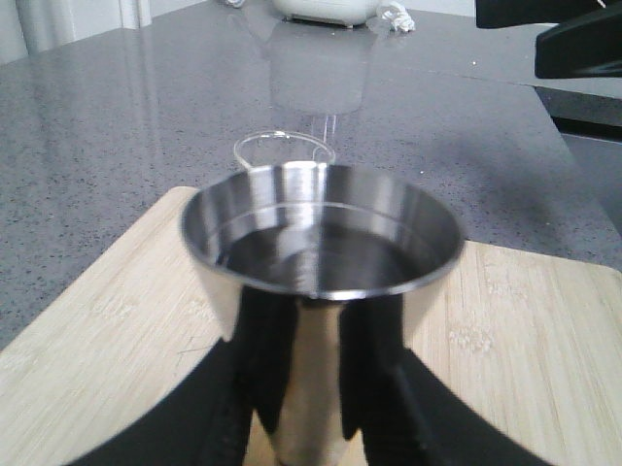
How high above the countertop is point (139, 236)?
1.8 centimetres.
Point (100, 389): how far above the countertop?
1.8 centimetres.
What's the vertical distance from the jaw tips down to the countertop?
8.7 centimetres.
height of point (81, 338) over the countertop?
1.8 centimetres.
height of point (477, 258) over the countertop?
1.8 centimetres.
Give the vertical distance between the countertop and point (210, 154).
0.0 centimetres.
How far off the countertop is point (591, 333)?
1.9 centimetres.
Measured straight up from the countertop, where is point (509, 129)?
0.0 centimetres.
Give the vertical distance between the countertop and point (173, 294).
1.8 centimetres.
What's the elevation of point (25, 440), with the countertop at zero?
1.8 centimetres.
